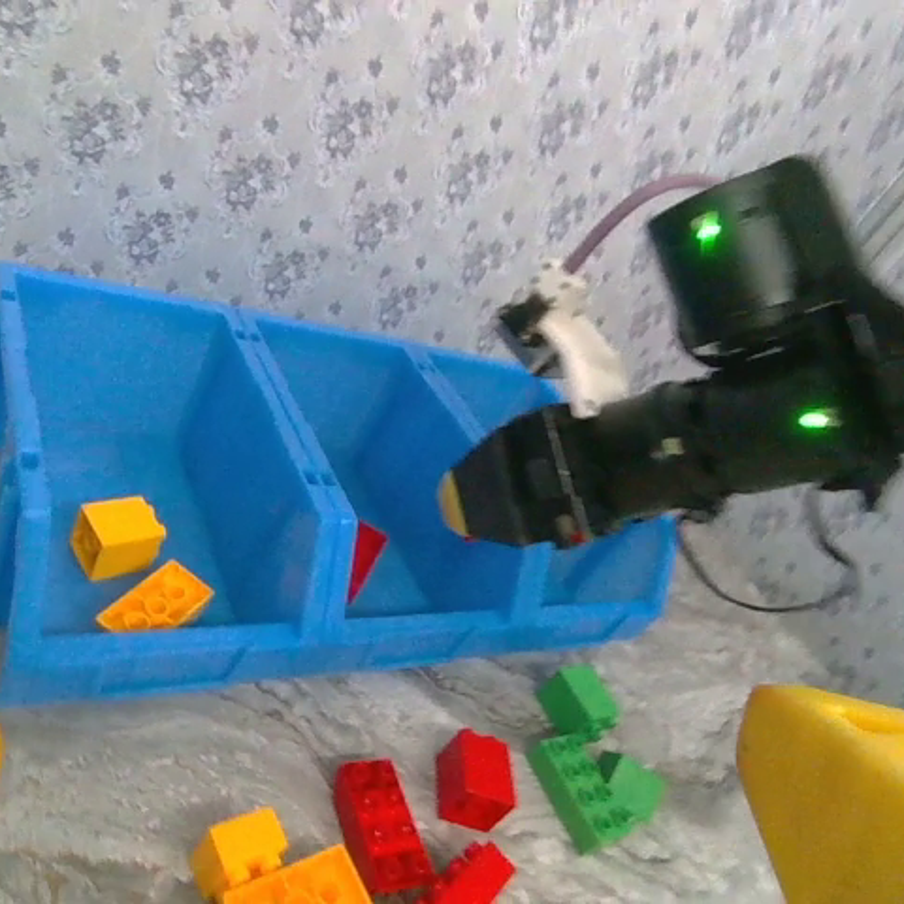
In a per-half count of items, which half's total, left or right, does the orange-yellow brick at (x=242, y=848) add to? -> left
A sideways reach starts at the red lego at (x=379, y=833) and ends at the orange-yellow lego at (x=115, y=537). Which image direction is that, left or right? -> left
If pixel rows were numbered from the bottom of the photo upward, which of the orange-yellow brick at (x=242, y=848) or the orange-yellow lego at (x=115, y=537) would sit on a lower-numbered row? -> the orange-yellow brick
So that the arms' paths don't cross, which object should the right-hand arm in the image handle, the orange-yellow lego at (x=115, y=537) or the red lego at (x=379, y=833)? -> the red lego
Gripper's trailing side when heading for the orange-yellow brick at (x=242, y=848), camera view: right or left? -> right
